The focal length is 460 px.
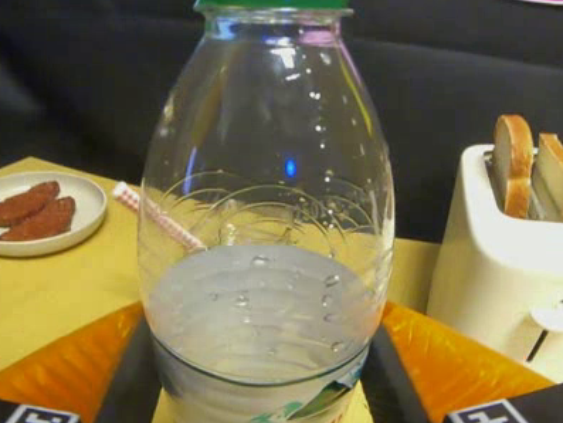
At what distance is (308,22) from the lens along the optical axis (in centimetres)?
8.6

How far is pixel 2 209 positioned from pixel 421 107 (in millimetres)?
542

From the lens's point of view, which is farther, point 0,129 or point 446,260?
point 0,129

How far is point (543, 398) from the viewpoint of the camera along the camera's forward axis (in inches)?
3.07

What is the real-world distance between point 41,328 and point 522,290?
0.376m

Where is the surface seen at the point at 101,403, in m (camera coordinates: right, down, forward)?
(-0.038, 0.052, 0.091)

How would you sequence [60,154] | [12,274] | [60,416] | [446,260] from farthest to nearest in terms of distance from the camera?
1. [60,154]
2. [12,274]
3. [446,260]
4. [60,416]

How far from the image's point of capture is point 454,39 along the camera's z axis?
0.473 meters

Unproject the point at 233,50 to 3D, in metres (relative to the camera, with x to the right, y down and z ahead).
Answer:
(-0.010, -0.037, 0.088)

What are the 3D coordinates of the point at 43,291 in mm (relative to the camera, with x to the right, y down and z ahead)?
(-233, 103, 420)

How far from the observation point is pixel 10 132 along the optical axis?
0.793 m

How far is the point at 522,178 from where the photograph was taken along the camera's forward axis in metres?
0.286

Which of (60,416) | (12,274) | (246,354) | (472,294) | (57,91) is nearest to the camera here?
(60,416)

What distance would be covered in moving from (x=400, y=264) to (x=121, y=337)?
0.415 metres

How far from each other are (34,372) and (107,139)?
0.669m

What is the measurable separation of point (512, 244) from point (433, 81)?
32.8cm

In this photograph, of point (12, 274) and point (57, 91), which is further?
point (57, 91)

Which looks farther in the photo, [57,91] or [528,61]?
[57,91]

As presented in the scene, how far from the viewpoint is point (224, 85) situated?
8.9cm

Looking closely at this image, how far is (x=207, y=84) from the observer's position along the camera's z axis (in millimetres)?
91

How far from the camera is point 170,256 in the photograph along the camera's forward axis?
0.101 m

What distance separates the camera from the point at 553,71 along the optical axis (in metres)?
0.460

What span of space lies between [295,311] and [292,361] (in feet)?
0.053
